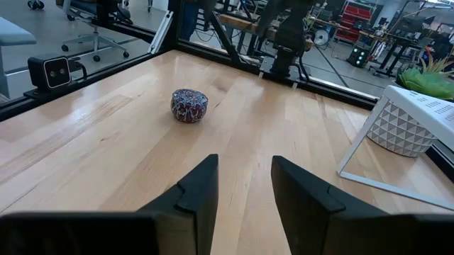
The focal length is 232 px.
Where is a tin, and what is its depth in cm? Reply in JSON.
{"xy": [189, 105], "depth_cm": 37.0}
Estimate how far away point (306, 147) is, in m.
0.418
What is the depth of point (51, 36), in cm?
250.5
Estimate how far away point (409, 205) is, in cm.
34.5
